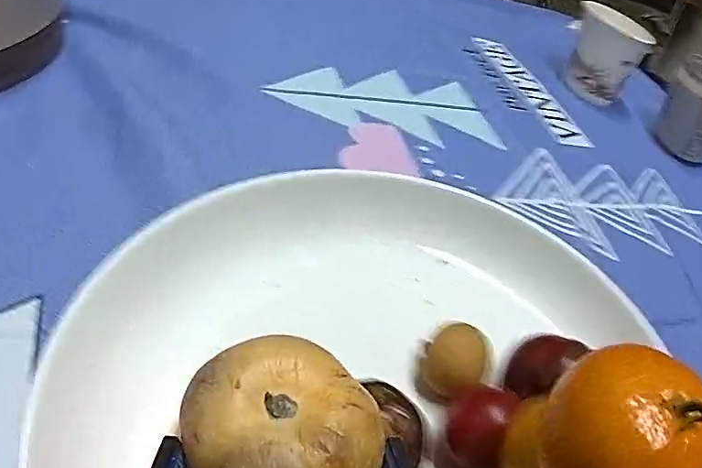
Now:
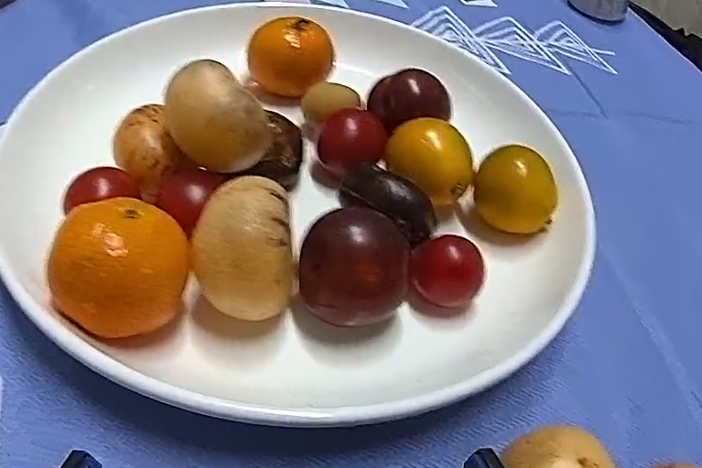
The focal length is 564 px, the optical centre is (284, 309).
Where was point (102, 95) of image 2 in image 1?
[162, 309]
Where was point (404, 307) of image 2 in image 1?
out of view
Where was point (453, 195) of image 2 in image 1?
out of view
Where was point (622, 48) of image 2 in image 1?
out of view
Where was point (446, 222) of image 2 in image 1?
out of view
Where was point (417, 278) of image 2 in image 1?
out of view
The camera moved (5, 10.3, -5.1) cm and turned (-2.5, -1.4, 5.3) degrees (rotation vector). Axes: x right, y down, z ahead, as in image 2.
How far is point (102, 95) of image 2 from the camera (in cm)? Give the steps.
In image 1: (162, 309)
Lens distortion: too large to triangulate
Depth by eye: about 26.2 cm
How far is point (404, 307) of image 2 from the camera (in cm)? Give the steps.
In image 1: out of view, so can't triangulate
Depth by eye: about 20.9 cm
